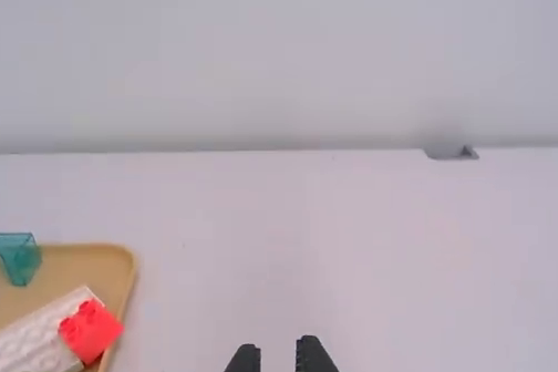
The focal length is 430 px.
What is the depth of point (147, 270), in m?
0.378
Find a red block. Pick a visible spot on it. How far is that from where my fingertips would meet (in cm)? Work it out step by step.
Where the fingertips would meet: pixel (278, 363), depth ≈ 9.5 cm
Red block: pixel (90, 330), depth ≈ 29.1 cm
Ahead = object depth − fingertip depth = 29.1 − 9.5 = 19.6 cm
Right of the fingertips ≈ -12.6 cm
Down from the fingertips ≈ 4.9 cm
Distance = √(ahead² + right² + down²) = √(19.6² + (-12.6)² + 4.9²) = 23.8 cm
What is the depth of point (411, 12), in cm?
49.6
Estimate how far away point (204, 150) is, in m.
0.588
